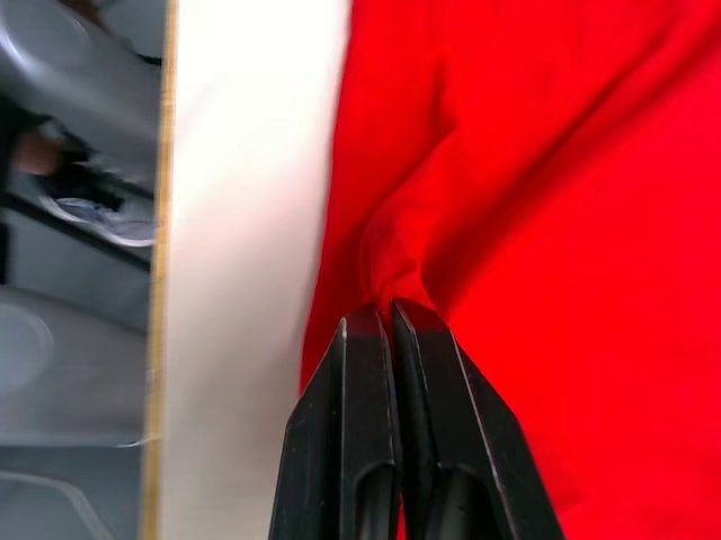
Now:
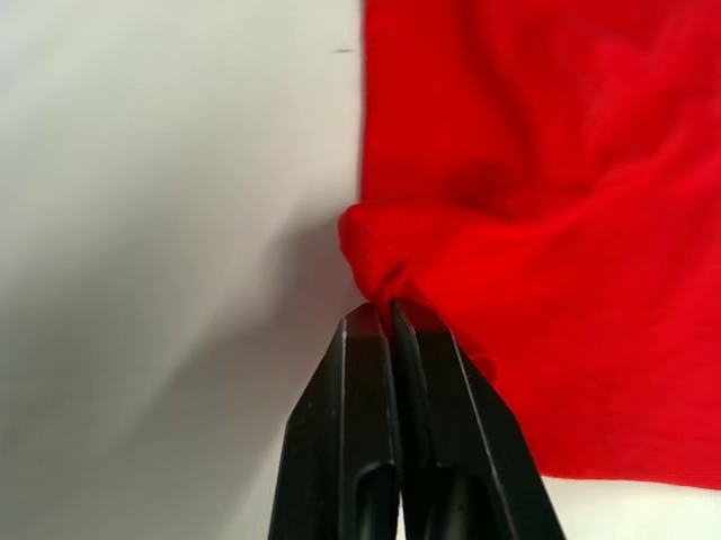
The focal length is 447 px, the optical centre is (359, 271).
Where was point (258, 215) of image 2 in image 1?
hidden
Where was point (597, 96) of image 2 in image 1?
out of view
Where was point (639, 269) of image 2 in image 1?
out of view
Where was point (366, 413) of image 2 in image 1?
on the gripper
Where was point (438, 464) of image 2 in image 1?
on the gripper
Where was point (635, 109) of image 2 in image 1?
out of view
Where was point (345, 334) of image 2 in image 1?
on the gripper
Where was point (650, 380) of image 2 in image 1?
out of view
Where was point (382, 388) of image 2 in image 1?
on the gripper
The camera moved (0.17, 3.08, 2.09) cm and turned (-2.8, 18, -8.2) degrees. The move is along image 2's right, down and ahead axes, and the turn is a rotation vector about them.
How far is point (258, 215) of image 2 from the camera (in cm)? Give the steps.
Match in image 1: hidden, so can't triangulate
Estimated depth ≈ 11.9 cm
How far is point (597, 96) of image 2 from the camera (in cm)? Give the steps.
Match in image 1: out of view, so can't triangulate
Estimated depth ≈ 14.5 cm
